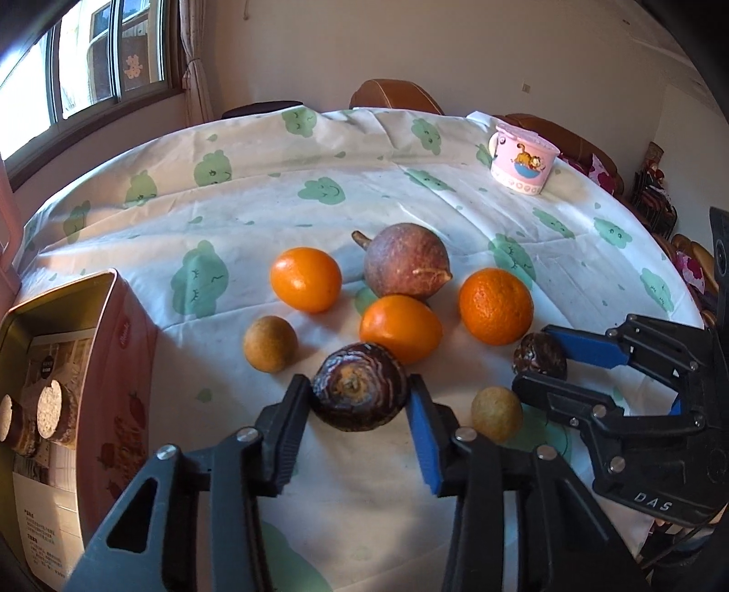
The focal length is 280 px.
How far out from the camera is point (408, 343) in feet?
0.399

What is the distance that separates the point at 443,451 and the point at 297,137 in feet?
1.101

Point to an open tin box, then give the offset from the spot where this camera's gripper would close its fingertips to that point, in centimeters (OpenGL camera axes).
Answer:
(119, 364), offset (-10.9, 1.1, 3.9)

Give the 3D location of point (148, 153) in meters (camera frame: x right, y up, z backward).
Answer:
(-0.248, 0.189, -0.221)

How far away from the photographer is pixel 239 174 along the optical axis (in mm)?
261

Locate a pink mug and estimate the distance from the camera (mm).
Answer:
(521, 159), 286 mm

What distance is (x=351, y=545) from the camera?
0.081 meters

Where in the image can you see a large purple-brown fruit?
(406, 267)

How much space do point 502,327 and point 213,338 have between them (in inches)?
6.07

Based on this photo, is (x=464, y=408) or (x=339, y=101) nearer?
(x=464, y=408)

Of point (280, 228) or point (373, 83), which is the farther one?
point (373, 83)

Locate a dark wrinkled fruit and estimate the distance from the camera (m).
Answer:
(359,401), 0.103 m

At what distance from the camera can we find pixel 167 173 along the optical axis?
0.757 ft

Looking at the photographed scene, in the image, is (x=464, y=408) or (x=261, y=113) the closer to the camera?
(x=464, y=408)

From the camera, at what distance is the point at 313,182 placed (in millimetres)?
267

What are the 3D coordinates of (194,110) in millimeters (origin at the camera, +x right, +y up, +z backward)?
(-1196, 1491, -1393)

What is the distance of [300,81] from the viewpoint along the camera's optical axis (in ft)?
5.391

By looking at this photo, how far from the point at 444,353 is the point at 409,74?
2.517 meters

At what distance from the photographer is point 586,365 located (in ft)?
0.453

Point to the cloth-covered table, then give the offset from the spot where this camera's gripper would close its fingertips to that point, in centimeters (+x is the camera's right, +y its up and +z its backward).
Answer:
(254,205), offset (-9.3, 13.3, -10.1)

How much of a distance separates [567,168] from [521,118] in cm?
235.4

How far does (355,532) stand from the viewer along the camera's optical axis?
0.085 m
